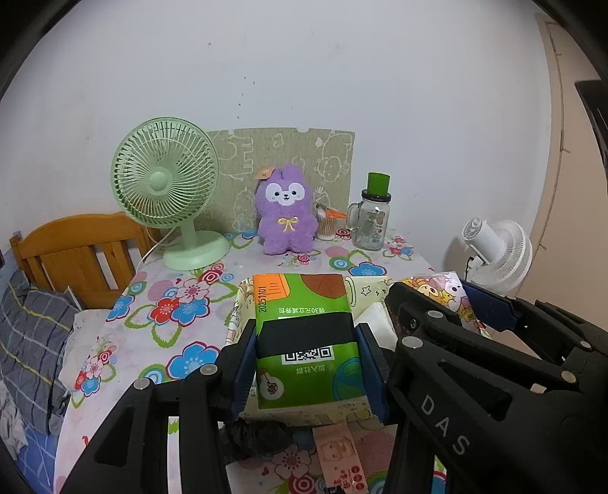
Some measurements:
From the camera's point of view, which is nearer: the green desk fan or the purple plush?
the green desk fan
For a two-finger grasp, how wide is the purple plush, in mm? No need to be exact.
119 mm
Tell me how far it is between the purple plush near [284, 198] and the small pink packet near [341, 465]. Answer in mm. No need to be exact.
507 mm
